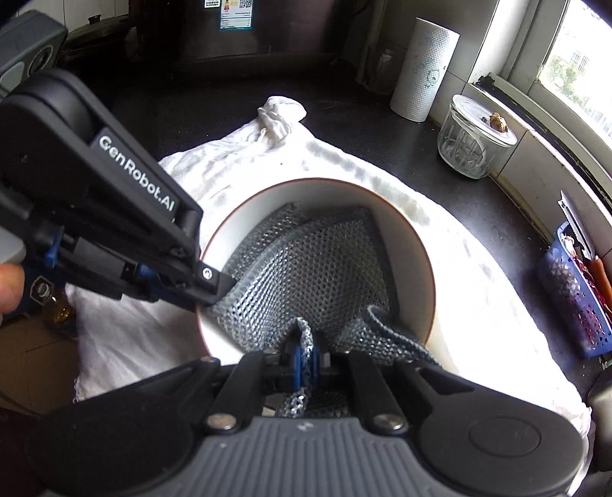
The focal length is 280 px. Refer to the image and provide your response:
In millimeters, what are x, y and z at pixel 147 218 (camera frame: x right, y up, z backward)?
(-50, 16, -79)

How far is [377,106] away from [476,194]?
224mm

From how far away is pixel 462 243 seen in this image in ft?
0.83

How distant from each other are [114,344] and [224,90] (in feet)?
1.31

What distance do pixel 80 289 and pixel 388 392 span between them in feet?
0.76

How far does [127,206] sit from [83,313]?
0.16 meters

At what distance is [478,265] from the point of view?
24.0 centimetres

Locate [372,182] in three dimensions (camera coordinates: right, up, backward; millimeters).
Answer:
(68, 89, -277)

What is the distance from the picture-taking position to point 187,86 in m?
0.37

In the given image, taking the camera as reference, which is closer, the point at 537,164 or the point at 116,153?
the point at 116,153

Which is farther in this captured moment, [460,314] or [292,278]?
[460,314]

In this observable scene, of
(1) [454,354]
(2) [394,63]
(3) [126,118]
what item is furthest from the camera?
(2) [394,63]

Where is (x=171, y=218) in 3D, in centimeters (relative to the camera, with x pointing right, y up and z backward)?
(-4.7, 1.8, -9.2)

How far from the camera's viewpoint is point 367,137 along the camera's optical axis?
343 mm

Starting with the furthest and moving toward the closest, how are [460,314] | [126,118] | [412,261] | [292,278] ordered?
1. [126,118]
2. [460,314]
3. [292,278]
4. [412,261]

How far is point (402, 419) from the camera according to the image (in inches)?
2.21

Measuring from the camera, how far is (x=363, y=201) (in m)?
0.12

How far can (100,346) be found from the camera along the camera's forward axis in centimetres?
15.7

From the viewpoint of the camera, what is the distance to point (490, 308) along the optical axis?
0.696 feet

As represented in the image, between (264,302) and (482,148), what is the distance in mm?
331

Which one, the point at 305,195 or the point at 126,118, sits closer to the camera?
the point at 305,195

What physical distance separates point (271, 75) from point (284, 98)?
0.368 ft

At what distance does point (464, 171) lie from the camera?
32.6 cm
